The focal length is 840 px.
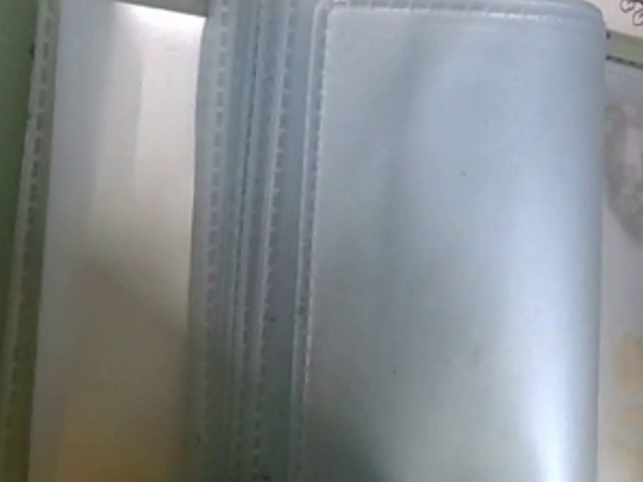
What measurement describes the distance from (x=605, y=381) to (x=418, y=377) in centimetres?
4.3

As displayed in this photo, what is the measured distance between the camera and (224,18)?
0.09 meters

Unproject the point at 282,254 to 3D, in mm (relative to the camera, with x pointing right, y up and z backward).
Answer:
(-4, -1, -90)

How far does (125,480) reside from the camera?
89 mm

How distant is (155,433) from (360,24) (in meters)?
0.05

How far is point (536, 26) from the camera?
0.10m

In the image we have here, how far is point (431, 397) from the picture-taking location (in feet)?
0.33

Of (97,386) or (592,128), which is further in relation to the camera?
(592,128)

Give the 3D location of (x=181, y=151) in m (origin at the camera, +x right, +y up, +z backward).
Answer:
(-0.015, 0.010, -0.090)

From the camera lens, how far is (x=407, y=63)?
9.3 centimetres

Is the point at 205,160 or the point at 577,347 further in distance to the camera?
the point at 577,347

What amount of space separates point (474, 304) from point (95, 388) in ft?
0.15

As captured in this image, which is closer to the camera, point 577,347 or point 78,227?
point 78,227

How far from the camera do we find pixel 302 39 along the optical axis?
0.09 m

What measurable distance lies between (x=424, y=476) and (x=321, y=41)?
0.05 metres

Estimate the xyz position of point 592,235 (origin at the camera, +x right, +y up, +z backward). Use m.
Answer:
(0.036, 0.001, -0.112)

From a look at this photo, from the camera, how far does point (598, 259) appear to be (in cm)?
11.6

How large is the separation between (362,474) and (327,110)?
41 millimetres

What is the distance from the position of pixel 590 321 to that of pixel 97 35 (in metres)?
0.07

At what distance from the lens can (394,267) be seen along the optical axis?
0.315ft

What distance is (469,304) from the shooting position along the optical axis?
10.1cm
